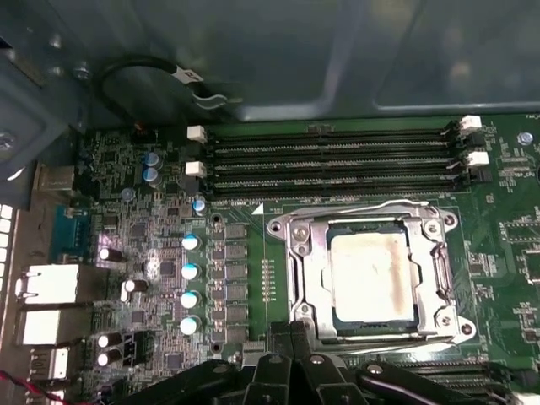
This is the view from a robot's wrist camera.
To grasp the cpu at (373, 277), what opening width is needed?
roughly 4.0 centimetres

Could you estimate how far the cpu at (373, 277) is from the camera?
The depth is 16.7 centimetres.

